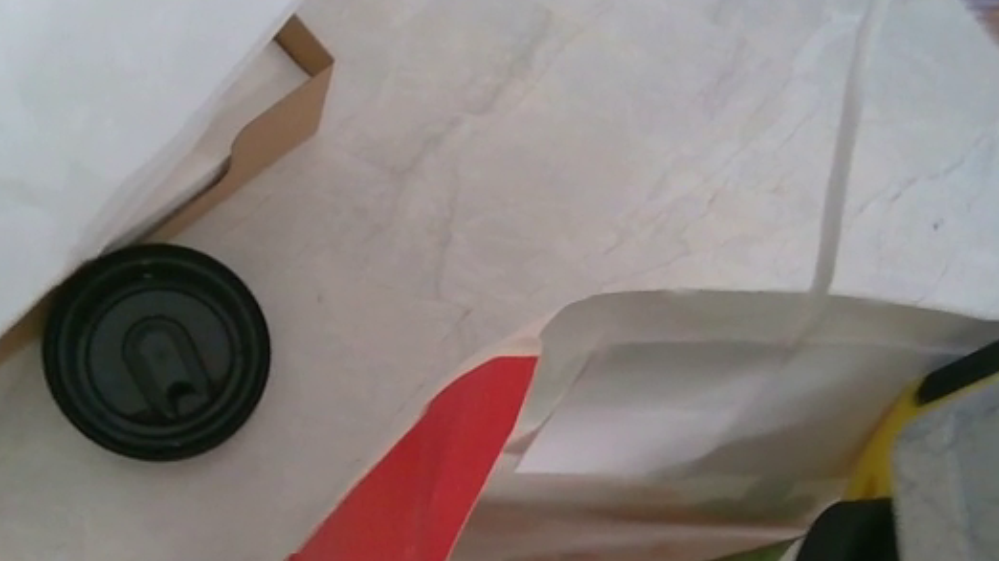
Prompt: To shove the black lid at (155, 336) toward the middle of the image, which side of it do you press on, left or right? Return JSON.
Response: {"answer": "left"}

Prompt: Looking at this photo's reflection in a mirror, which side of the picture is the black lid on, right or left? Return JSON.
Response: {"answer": "right"}

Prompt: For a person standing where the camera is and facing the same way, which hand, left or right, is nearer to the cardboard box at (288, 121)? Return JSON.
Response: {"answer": "left"}

